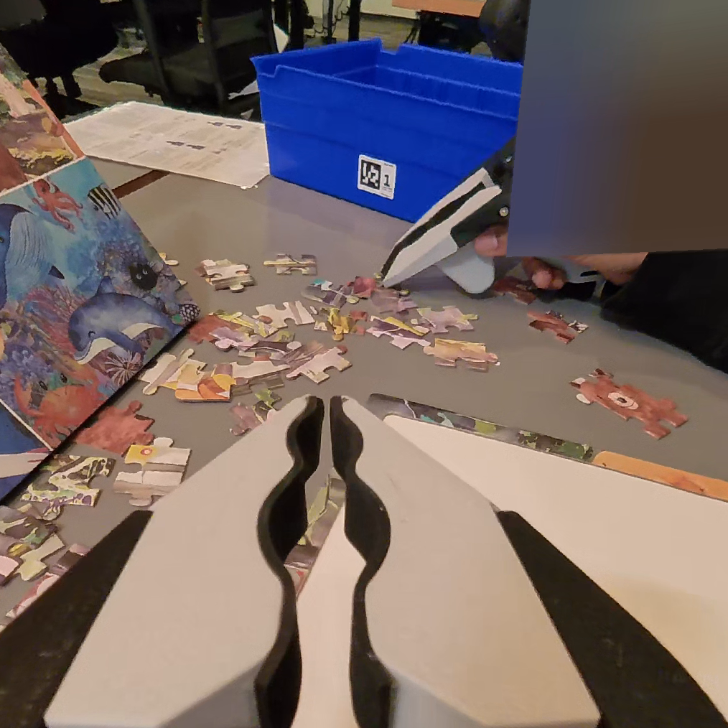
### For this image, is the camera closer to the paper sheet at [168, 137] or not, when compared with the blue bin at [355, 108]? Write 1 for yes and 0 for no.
0

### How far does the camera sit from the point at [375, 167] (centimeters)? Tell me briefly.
Measured from the camera, the point at [375, 167] is 56.6 centimeters away.

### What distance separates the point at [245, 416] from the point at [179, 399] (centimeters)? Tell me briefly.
Measured in 3D, the distance from the point at [245, 416] to the point at [179, 399] is 4.2 centimeters.

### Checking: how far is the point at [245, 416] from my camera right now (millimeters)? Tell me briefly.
Measured from the camera, the point at [245, 416] is 318 millimeters away.

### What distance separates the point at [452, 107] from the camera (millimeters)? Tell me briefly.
From the lens, the point at [452, 107] is about 497 millimeters away.

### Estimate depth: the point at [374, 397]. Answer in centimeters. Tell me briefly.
The range from the camera to the point at [374, 397] is 34.4 centimeters.

